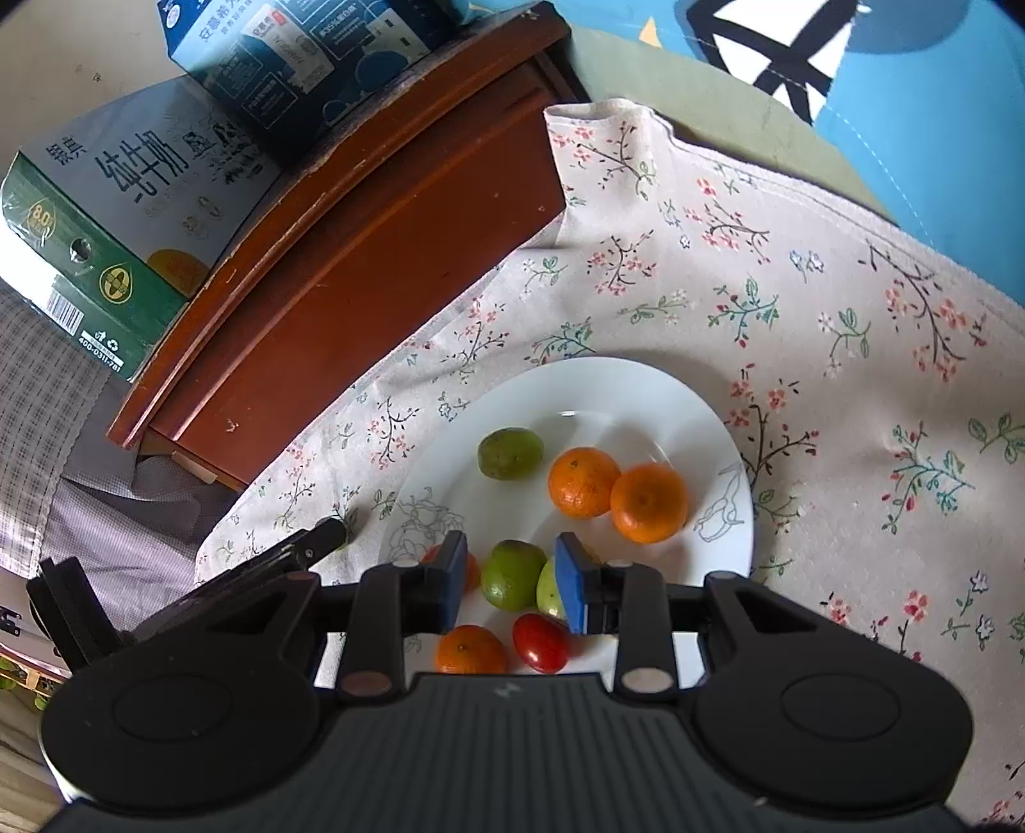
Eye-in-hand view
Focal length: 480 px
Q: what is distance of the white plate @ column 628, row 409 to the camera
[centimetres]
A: Approx. 23 centimetres
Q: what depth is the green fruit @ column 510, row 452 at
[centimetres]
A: Approx. 24 centimetres
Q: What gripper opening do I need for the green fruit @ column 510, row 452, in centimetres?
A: Approx. 3 centimetres
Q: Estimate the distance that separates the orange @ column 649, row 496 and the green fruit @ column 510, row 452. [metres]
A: Approx. 0.08 metres
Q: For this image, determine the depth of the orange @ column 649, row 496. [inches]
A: Approx. 7 inches
